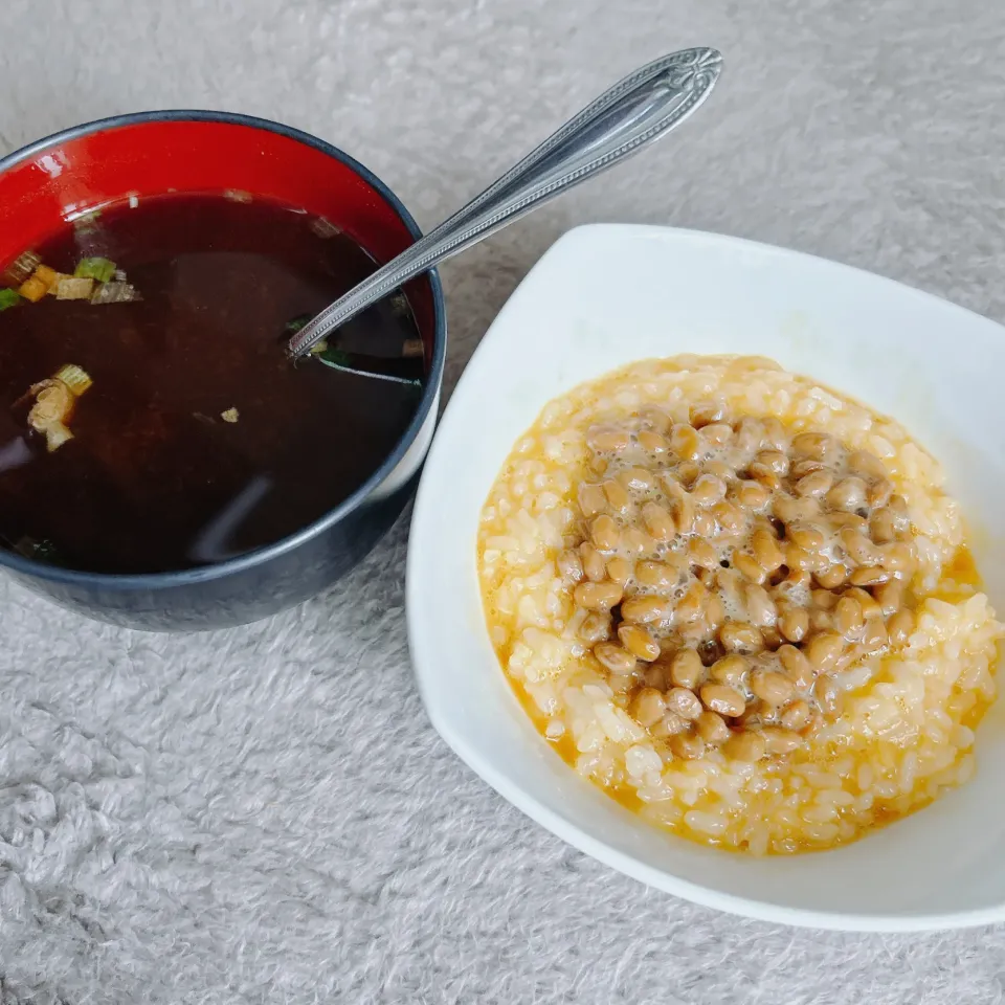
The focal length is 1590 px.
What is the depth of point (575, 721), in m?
0.36
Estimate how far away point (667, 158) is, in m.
0.47
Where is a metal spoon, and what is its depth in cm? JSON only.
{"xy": [543, 174], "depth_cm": 34.3}
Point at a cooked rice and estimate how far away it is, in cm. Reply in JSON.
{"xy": [880, 700], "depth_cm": 36.2}
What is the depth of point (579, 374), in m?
0.41
